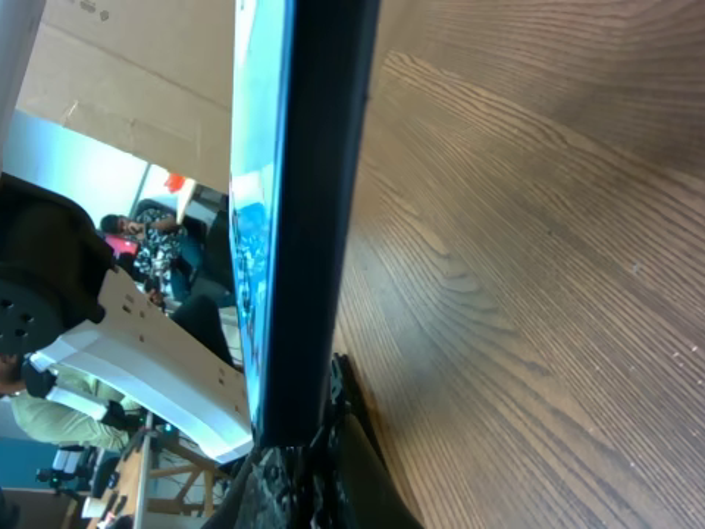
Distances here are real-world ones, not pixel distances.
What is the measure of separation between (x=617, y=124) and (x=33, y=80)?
0.772 m

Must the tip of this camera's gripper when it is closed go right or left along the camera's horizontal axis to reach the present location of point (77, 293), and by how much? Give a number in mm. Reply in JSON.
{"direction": "left", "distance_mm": 159}

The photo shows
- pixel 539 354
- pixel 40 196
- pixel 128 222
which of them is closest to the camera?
pixel 40 196

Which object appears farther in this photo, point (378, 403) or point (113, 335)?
point (378, 403)

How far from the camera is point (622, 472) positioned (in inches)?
11.99

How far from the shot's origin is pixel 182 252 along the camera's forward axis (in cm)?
326.1

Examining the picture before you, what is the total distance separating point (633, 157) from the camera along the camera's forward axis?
1.211ft

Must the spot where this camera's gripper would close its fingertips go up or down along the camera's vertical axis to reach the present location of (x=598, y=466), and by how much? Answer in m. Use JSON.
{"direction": "down", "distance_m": 0.097}

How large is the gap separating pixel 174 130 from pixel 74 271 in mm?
587

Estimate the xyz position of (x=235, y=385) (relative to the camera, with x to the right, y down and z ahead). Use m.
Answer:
(-0.100, 0.103, 0.401)

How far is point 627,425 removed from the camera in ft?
1.021

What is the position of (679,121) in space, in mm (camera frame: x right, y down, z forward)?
(232, -102, 349)

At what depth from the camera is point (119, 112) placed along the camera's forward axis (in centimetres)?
75.0

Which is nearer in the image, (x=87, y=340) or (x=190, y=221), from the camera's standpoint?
(x=87, y=340)

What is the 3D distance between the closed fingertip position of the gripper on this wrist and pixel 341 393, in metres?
0.501

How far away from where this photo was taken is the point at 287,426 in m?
0.061

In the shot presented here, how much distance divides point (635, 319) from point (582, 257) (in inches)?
2.60

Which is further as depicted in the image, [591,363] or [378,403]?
[378,403]

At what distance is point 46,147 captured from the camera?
124.38 inches

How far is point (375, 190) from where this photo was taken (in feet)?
2.360

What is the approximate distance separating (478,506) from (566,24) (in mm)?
456

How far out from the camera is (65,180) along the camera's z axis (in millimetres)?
3297

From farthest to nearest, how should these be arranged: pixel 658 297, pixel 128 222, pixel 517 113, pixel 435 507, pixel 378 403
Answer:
1. pixel 128 222
2. pixel 378 403
3. pixel 517 113
4. pixel 435 507
5. pixel 658 297

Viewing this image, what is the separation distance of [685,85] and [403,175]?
1.149ft

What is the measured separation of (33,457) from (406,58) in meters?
4.793

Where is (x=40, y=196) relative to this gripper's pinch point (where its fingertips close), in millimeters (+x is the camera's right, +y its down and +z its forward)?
(-190, -77, 191)

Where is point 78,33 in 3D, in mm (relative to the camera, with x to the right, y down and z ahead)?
(-409, -345, 681)
